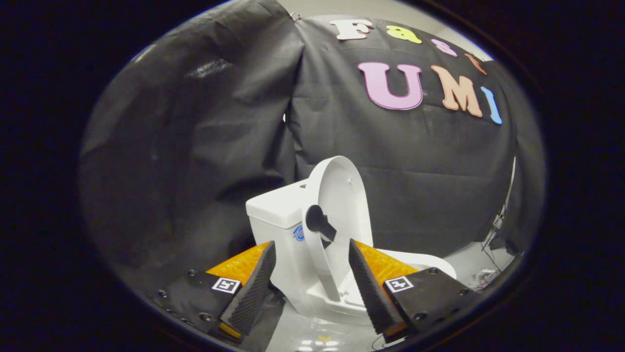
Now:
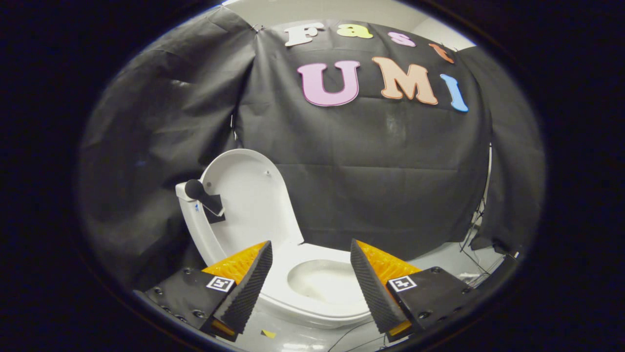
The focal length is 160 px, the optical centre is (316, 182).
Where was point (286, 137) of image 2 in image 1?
[351, 137]
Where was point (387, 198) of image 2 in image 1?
[439, 202]
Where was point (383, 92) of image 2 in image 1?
[444, 101]
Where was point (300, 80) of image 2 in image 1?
[362, 78]
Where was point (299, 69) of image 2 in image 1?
[359, 66]
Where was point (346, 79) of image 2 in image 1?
[410, 84]
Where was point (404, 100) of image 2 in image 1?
[459, 111]
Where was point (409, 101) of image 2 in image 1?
[462, 112]
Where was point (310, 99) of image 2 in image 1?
[375, 99]
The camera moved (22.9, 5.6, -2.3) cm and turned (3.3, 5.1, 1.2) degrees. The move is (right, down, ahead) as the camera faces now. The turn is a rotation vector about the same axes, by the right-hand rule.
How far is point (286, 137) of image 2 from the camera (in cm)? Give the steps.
In image 1: (351, 137)
Lens distortion: too large to triangulate
Depth by eye ≈ 71.9 cm
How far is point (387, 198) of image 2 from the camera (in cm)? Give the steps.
In image 1: (439, 202)
Lens distortion: too large to triangulate
Depth by eye ≈ 69.4 cm
